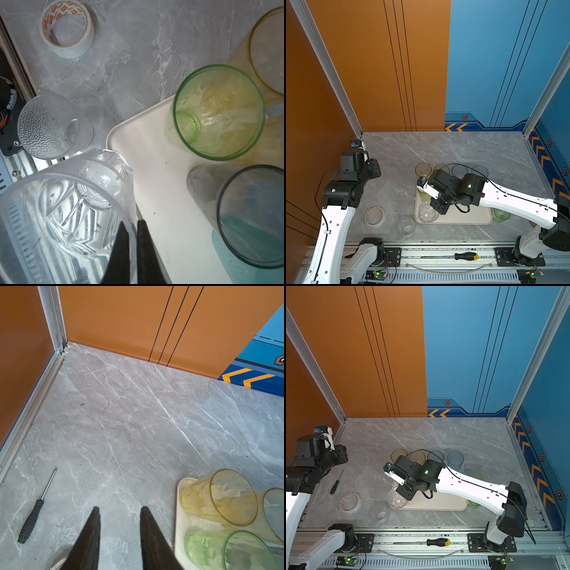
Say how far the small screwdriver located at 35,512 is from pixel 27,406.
Close to 28.4 cm.
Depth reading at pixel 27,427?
It's 38.5 cm away.
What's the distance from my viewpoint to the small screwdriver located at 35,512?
Maybe 30.6 cm.
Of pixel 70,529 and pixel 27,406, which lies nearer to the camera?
Pixel 70,529, by the look of it.
